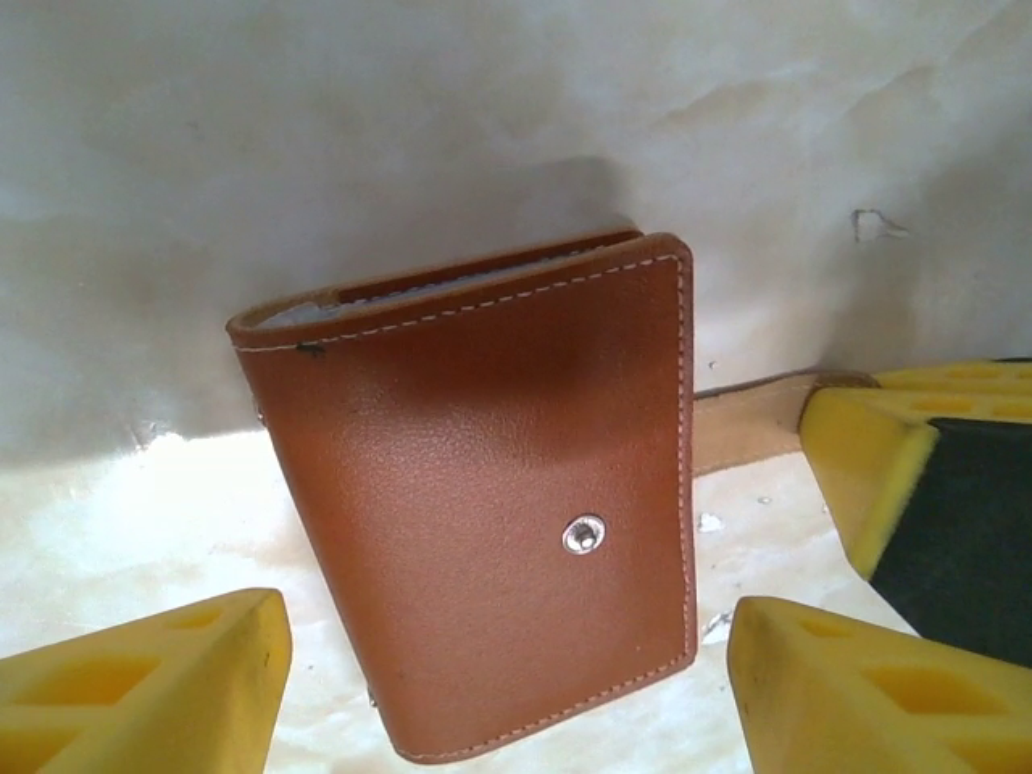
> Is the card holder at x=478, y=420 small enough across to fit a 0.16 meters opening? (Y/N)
Y
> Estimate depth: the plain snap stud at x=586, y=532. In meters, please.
0.122 meters
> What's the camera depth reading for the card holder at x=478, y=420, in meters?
0.105 meters
